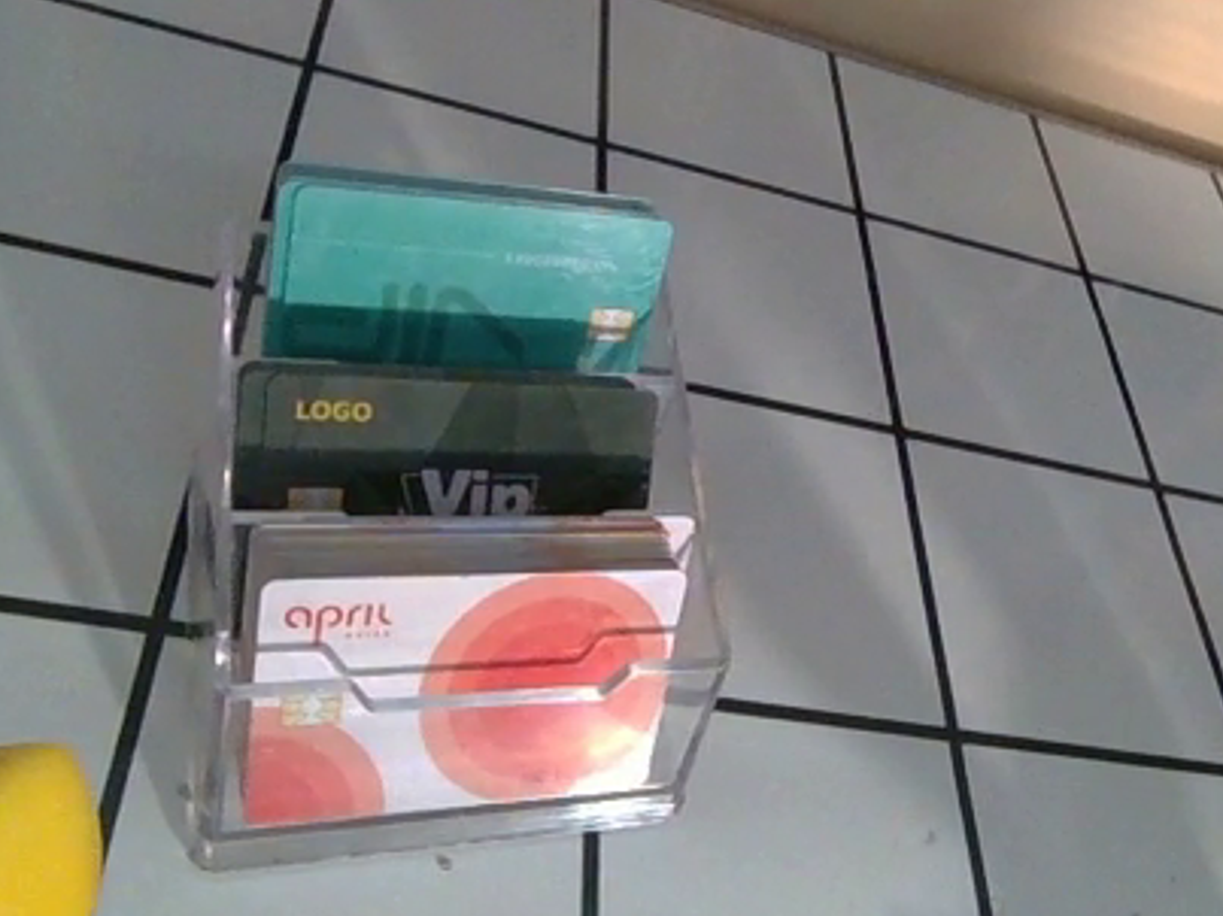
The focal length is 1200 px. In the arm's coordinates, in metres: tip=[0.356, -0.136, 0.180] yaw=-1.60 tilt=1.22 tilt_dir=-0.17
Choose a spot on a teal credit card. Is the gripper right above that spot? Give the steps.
Teal credit card: at (392, 268)
Where the gripper would land: below the image
Error right in the image: about -0.028 m
Error up in the image: about 0.156 m
Image right, in the arm's axes = (cos(yaw), sin(yaw)) = (cos(-1.60), sin(-1.60)) = (-0.029, -1.000)
Image up, in the arm's axes = (-sin(yaw), cos(yaw)) = (1.000, -0.029)
Move = error right * image right + error up * image up = -0.028 * (-0.029, -1.000) + 0.156 * (1.000, -0.029) = (0.157, 0.023) m
Target = tip + move = (0.356, -0.136) + (0.157, 0.023) = (0.513, -0.113) m
Distance to move = sqrt(0.157^2 + 0.023^2) = 0.159 m
Lined up (within 0.02 m)? 0.159 >= 0.02, so no
